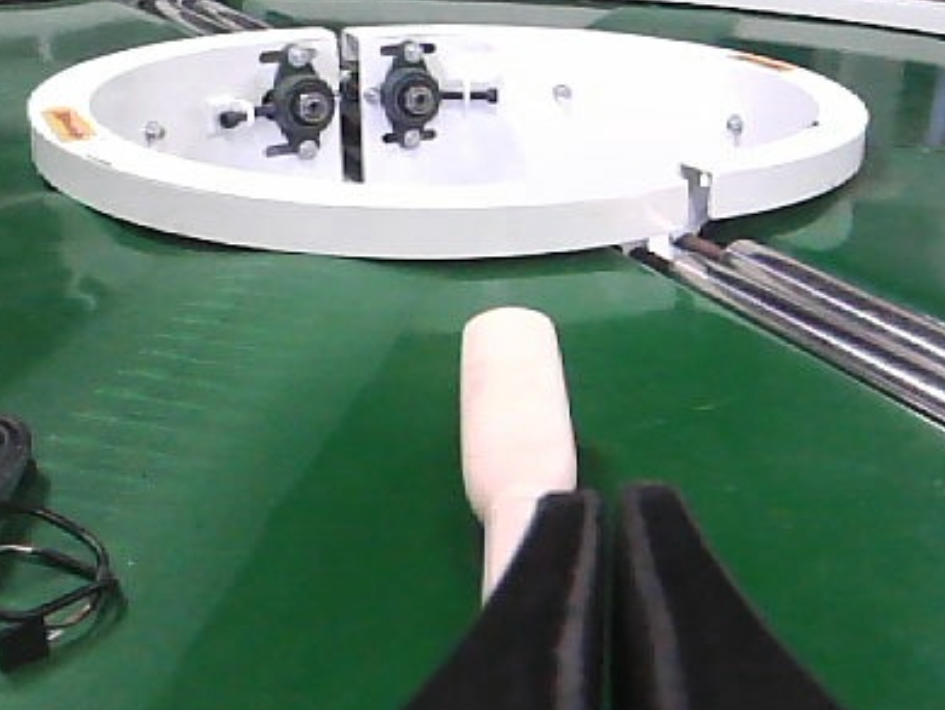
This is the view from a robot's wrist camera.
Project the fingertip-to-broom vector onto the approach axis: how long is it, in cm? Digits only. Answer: 26.7
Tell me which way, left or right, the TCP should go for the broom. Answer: left
